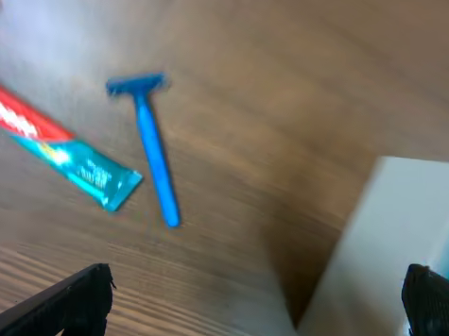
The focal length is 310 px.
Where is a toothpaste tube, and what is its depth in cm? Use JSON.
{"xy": [100, 176], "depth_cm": 21.4}
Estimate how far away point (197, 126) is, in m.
0.239
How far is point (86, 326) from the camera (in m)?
0.083
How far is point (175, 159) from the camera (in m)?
0.237
